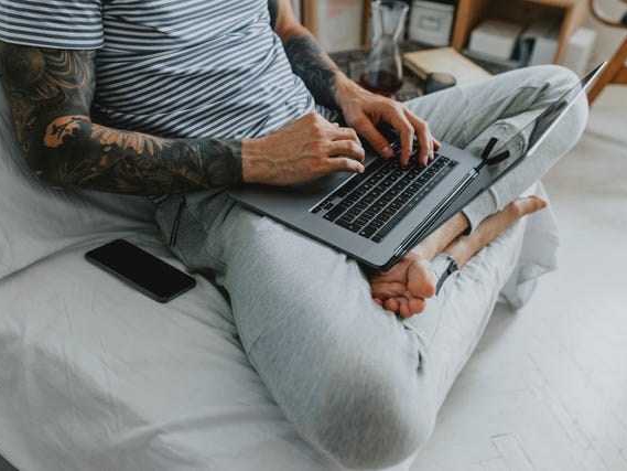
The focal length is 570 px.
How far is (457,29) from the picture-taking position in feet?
6.66

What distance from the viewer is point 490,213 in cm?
103

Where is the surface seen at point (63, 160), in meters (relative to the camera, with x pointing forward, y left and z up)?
(0.82, 0.36, 0.11)

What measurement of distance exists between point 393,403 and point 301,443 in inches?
6.5

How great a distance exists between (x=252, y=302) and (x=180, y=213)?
27 cm

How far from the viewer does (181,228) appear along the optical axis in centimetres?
95

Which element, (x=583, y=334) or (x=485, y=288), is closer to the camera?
(x=485, y=288)

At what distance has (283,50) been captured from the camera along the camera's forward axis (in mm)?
1192

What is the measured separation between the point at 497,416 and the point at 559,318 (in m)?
0.35

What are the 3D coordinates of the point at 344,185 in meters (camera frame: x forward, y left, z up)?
(0.91, -0.05, 0.08)

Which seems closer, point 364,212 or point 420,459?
point 364,212

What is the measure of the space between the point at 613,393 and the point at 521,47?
1280 mm

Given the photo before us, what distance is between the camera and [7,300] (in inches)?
33.3

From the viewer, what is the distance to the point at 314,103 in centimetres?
117

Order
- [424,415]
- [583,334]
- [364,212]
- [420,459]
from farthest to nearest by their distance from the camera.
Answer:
[583,334] → [420,459] → [364,212] → [424,415]

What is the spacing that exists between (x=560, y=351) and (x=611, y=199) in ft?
2.33

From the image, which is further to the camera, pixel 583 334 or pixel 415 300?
pixel 583 334

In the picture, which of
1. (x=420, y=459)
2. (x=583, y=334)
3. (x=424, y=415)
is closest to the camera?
(x=424, y=415)

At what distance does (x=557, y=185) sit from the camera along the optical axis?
1.81 metres

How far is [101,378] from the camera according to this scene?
2.48ft

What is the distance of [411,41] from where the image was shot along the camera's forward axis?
79.4 inches

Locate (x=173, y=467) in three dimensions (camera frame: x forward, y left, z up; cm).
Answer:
(72, 18, -29)

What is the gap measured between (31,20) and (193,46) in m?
0.26
